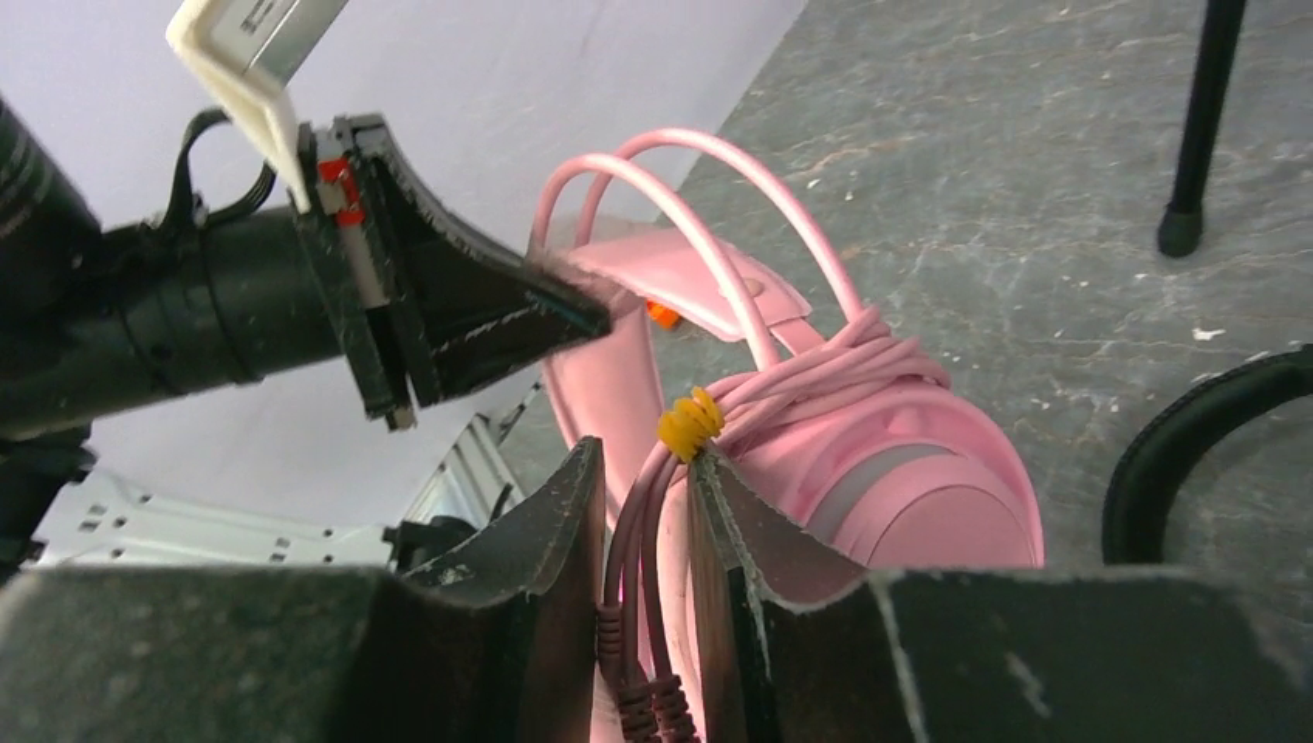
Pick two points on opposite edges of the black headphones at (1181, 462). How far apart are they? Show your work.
Actual span ~ 10.1 cm
Edge pixels: (1102, 551), (1277, 356)
Span in the image = sqrt((1277 - 1102)**2 + (551 - 356)**2) = 262 px
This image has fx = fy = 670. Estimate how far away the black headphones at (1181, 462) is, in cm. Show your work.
Depth = focal length * actual span / span in the image = 670 * 10.1 / 262 = 25.8 cm
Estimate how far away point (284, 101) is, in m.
0.187
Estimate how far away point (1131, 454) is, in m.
0.284
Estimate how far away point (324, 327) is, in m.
0.223
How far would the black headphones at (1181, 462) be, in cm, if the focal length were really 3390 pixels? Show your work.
Depth = focal length * actual span / span in the image = 3390 * 10.1 / 262 = 130.7 cm
